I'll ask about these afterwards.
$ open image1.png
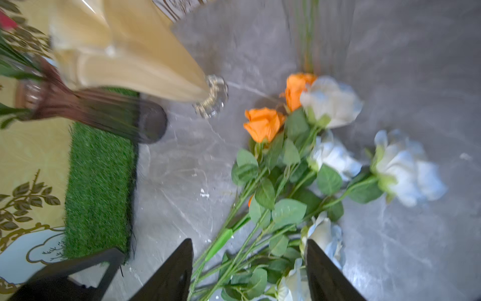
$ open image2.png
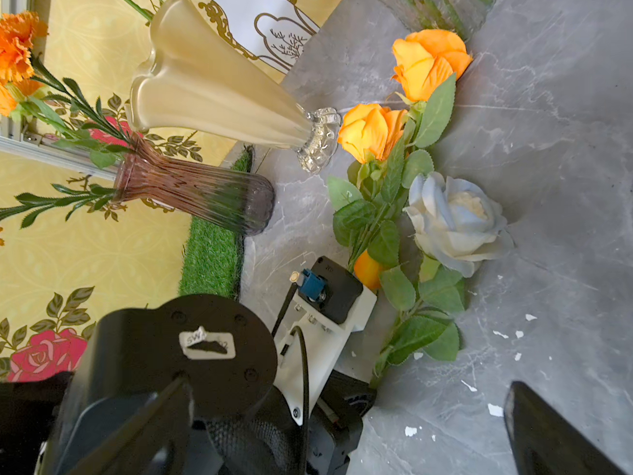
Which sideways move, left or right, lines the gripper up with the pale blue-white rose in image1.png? Right.
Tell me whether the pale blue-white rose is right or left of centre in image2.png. Right.
